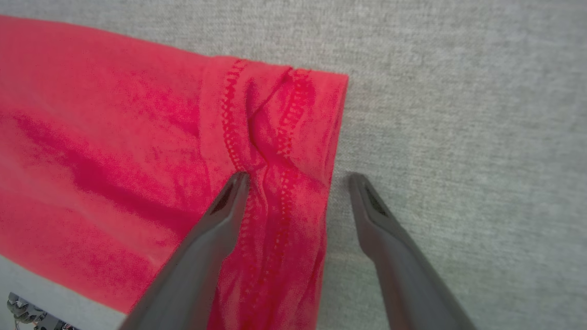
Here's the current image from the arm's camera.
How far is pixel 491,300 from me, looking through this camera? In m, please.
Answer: 0.093m
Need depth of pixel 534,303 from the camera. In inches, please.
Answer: 3.5in
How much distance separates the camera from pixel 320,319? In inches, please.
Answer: 4.4in
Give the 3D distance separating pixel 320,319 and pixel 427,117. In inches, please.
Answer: 3.7in
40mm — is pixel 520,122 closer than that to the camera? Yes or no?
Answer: no
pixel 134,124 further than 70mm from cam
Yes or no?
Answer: yes
